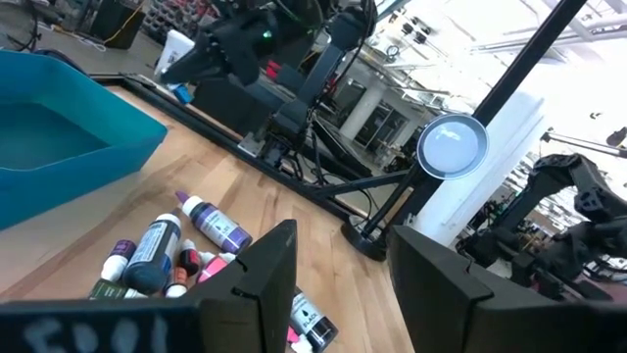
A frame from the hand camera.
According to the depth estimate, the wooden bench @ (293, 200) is 63.8 cm from the camera.
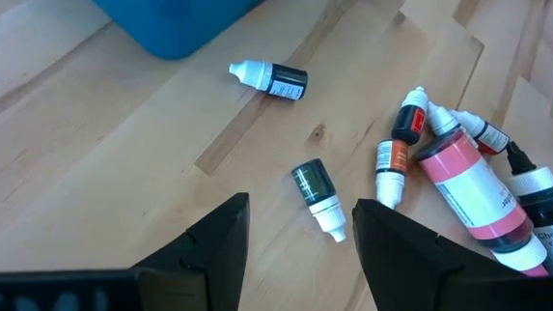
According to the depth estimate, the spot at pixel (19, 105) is 15.7 cm from the camera.
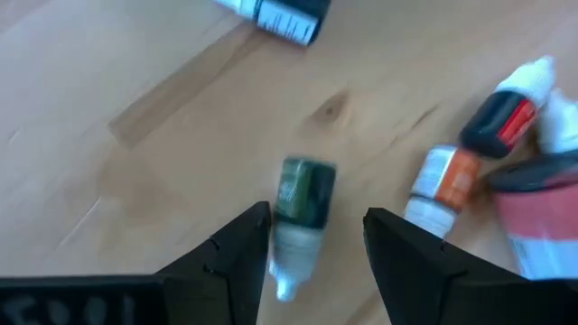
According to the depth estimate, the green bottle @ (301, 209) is 9.8 cm from the camera.
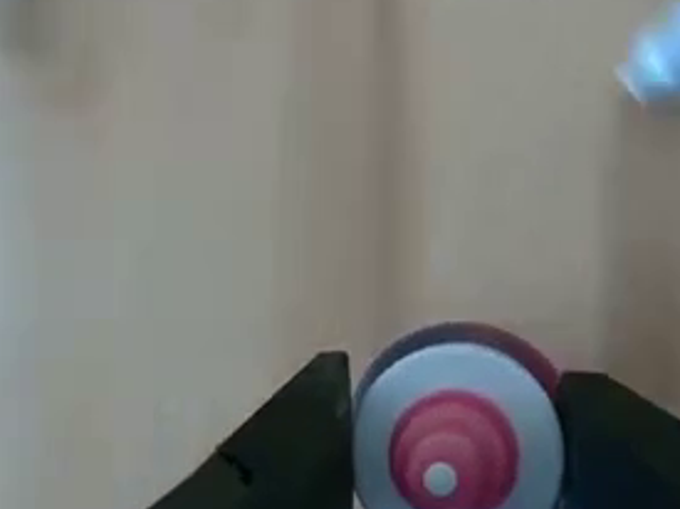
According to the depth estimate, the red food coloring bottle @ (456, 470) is 9.1 cm from the camera.
